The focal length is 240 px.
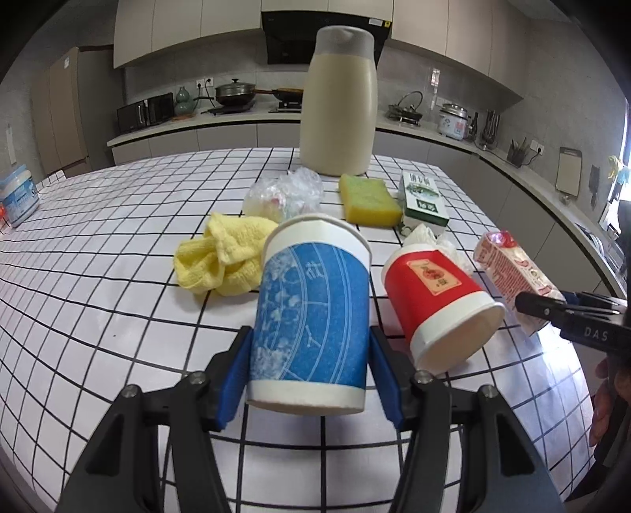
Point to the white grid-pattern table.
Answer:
(99, 276)

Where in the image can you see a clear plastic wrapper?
(284, 193)

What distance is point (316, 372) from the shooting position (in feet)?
0.23

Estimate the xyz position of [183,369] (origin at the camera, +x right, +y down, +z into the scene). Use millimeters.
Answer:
(-84, 67, 136)

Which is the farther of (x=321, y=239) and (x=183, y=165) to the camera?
(x=183, y=165)

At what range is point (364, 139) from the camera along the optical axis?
0.34m

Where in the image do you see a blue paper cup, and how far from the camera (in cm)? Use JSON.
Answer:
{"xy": [312, 320], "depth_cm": 7.7}

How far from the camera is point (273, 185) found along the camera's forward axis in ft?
0.73

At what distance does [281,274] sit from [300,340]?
1.03 inches

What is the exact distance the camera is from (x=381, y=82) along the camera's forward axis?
1505 mm

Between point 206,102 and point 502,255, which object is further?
point 206,102

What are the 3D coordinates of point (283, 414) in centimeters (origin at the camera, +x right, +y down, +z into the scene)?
(-1.4, 8.5, 12.3)

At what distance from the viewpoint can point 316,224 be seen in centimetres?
9.9

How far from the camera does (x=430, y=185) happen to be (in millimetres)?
293

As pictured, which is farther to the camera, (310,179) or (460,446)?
(310,179)

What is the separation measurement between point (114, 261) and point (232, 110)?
1.70m

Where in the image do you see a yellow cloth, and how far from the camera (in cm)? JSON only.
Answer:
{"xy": [221, 257], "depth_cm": 15.8}

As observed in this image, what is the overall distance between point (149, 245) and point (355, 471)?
0.917 feet

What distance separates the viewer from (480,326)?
111 millimetres

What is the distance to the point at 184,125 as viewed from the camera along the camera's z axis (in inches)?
51.60

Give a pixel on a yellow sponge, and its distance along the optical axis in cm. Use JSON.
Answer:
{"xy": [367, 199], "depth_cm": 27.2}

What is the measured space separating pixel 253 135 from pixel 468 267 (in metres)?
1.56
